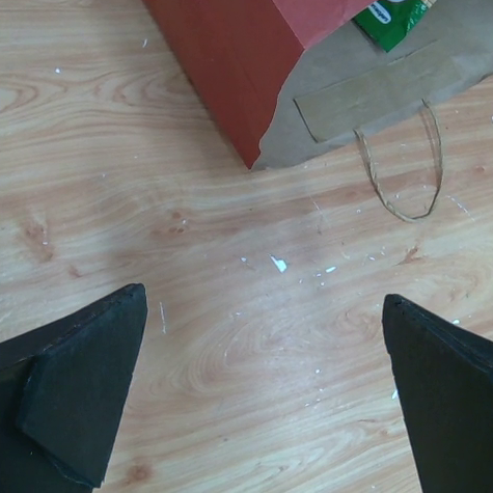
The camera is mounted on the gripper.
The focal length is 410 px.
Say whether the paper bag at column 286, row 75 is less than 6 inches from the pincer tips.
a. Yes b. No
a.
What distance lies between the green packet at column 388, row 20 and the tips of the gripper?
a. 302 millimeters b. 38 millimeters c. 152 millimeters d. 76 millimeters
a.
